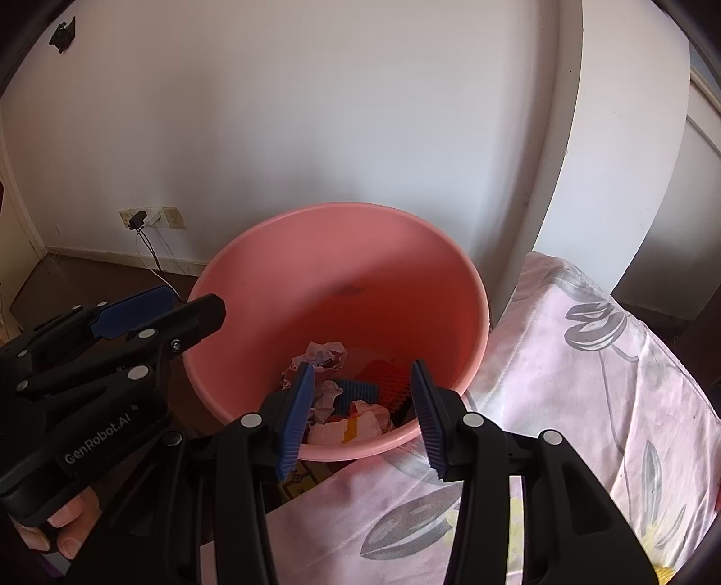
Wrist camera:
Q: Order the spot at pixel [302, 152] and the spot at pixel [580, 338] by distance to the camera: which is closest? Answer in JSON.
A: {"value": "spot at pixel [580, 338]"}
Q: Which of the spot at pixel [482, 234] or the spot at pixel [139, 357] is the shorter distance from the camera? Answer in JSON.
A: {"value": "spot at pixel [139, 357]"}
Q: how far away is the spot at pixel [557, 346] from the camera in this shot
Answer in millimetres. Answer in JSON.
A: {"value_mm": 185}
